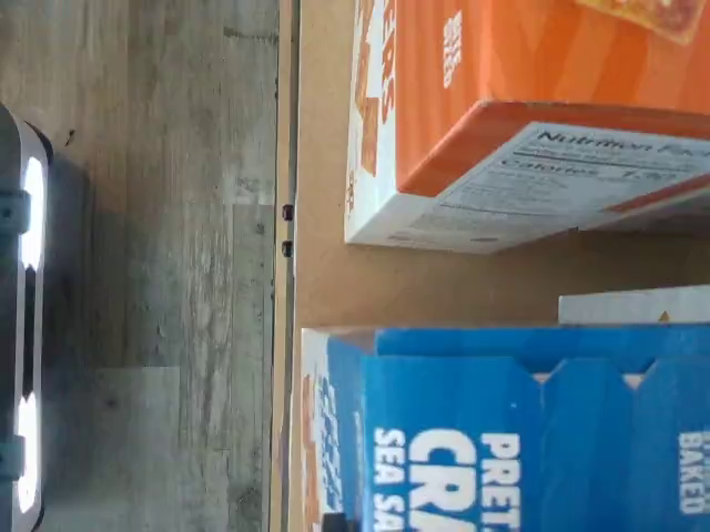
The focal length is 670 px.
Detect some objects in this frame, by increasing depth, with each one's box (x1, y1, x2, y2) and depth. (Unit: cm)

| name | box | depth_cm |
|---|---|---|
| orange cracker box | [345, 0, 710, 253] | 12.7 |
| white box | [558, 285, 710, 324] | 23.5 |

